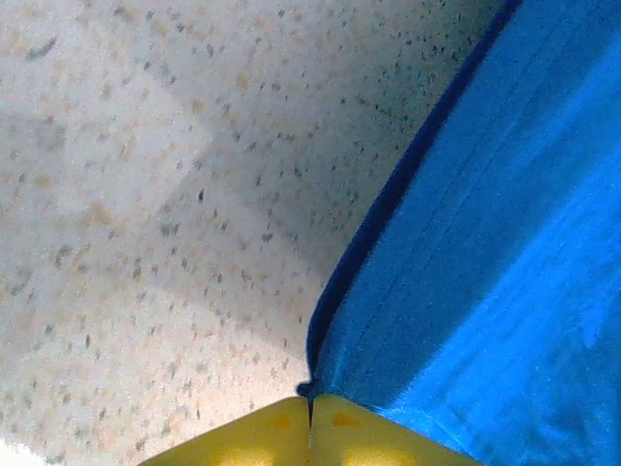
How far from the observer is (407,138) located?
0.193m

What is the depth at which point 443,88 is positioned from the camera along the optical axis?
0.656 ft

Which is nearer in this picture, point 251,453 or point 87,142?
point 251,453

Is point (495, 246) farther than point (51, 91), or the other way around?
point (495, 246)

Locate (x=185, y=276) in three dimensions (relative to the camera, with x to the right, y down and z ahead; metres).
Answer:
(-0.041, 0.014, 0.151)

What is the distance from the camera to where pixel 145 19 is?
0.133 metres

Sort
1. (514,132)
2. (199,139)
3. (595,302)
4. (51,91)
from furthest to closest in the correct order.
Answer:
(595,302) > (514,132) > (199,139) > (51,91)

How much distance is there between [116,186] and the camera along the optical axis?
135mm

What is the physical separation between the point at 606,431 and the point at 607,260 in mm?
94

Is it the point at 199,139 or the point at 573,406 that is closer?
the point at 199,139

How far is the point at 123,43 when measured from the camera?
0.131m

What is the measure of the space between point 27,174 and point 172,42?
5.6 cm

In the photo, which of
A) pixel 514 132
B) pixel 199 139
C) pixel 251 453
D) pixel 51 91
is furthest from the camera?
pixel 514 132

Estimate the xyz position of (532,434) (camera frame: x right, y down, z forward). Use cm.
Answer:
(11.3, 10.2, 23.0)

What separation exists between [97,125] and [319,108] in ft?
0.247

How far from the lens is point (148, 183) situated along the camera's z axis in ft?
0.459

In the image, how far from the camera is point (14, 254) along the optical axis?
12.3cm

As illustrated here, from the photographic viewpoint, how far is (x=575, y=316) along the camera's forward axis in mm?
222

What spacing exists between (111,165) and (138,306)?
44mm

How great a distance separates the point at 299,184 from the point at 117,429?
103 mm

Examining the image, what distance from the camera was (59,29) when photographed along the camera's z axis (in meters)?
0.122

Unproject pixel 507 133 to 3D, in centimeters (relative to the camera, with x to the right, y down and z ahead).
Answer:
(7.2, -3.6, 17.0)

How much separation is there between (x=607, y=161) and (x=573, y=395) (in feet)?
0.391
